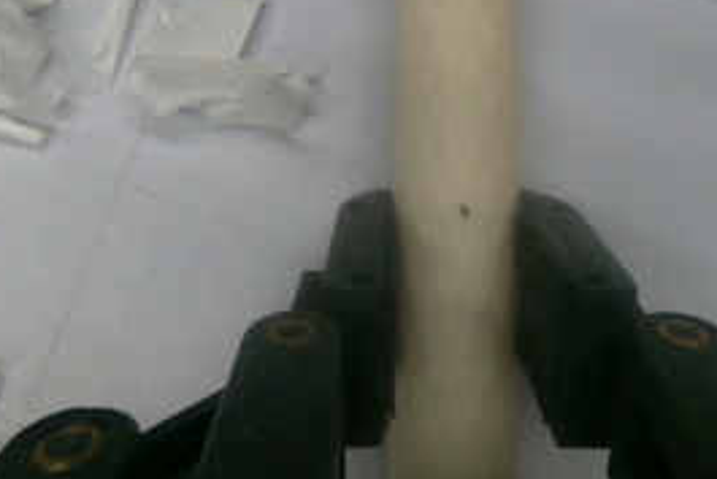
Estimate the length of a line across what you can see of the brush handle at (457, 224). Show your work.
Physical size ≈ 1.7 cm
Edge pixels: (398, 224), (511, 225)
Apparent size = sqrt((511 - 398)^2 + (225 - 224)^2) = 113 px
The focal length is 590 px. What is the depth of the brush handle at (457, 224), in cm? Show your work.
Depth = focal length * physical size / apparent size = 590 * 1.7 / 113 = 8.9 cm
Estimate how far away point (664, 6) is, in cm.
12.3
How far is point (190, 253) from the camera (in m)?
0.114
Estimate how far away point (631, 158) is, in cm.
11.6
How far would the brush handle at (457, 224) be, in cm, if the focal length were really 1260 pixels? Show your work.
Depth = focal length * physical size / apparent size = 1260 * 1.7 / 113 = 19.0 cm
